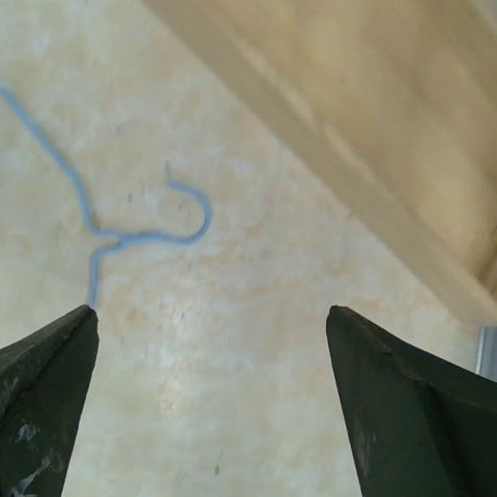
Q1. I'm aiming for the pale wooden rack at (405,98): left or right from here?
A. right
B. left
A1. A

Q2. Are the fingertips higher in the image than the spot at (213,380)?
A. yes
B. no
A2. A

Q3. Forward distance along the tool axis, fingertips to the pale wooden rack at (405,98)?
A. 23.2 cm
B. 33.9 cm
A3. B

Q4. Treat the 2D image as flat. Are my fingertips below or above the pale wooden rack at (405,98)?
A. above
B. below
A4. B

